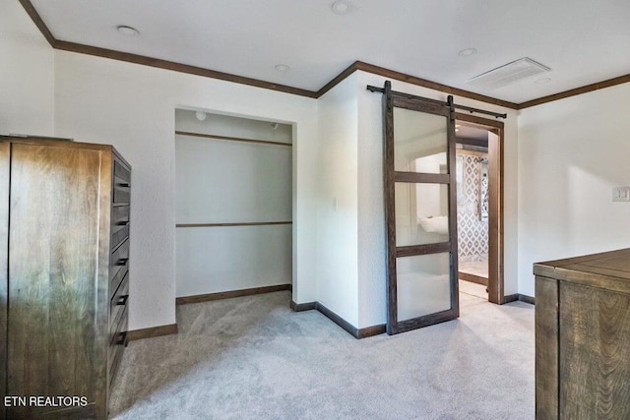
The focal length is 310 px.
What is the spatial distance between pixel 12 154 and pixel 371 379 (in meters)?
2.44

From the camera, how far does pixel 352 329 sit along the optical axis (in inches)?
111

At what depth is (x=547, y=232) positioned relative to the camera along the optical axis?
3.61m

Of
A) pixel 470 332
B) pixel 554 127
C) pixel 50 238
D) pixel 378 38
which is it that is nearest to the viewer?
pixel 50 238

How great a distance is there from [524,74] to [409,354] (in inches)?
108

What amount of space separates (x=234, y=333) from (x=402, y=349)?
1490 millimetres

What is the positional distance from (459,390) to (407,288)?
3.59ft

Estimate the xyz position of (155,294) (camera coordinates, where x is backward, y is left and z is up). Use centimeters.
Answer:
(-274, 142, -75)

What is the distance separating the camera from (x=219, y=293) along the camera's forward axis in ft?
12.9

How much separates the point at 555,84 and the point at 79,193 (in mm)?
4269

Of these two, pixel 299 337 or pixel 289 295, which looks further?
pixel 289 295

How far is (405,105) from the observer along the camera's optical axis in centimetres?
295

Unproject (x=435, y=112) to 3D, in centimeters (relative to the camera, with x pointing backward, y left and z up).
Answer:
(-314, -123, 99)

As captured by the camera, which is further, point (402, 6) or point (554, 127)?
point (554, 127)

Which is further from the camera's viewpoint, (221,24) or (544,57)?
(544,57)

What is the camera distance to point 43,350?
62.5 inches

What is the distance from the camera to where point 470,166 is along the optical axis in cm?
594

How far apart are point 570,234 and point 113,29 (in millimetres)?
4732

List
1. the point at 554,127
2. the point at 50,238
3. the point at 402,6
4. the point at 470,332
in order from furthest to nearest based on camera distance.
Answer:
the point at 554,127 → the point at 470,332 → the point at 402,6 → the point at 50,238

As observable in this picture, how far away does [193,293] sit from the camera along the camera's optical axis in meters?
3.82

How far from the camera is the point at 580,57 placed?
104 inches

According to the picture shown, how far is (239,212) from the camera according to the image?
13.6 feet

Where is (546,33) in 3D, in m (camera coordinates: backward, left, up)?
(-2.26, -1.70, 1.29)
